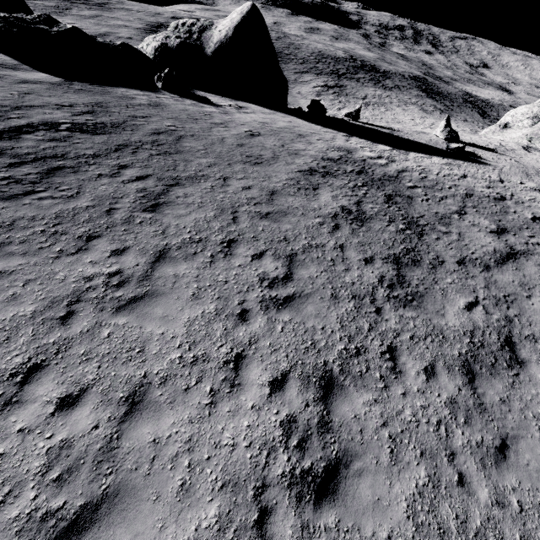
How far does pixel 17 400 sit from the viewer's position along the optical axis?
16.5 feet

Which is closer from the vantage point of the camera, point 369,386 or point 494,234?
point 369,386

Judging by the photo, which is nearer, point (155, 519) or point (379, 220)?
point (155, 519)

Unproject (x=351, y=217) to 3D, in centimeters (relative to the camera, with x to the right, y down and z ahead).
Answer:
(349, -226, 1156)

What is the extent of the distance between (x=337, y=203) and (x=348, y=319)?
6.25 meters

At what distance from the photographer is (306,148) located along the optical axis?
15992mm

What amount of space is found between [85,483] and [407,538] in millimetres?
5532

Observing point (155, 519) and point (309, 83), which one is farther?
point (309, 83)

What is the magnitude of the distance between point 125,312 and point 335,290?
5917 mm

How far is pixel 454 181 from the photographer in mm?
16734

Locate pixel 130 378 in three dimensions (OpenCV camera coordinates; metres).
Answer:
(-2.91, 2.26, 5.63)

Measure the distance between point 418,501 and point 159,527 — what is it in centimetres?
462

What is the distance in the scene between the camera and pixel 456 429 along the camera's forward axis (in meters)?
6.15

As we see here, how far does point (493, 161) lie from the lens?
853 inches

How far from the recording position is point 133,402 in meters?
5.35

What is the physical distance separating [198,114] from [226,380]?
15.9 metres

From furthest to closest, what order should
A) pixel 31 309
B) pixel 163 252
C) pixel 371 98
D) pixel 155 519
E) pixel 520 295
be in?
pixel 371 98 > pixel 520 295 > pixel 163 252 > pixel 31 309 > pixel 155 519

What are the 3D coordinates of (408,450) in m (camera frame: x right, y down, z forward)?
(2.90, 3.79, 5.65)

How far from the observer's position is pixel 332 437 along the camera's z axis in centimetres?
556

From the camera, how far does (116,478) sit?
452cm

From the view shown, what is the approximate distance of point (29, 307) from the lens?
6273mm

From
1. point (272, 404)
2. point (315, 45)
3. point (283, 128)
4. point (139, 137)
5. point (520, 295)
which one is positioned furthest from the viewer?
point (315, 45)

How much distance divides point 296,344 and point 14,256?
7.76 meters
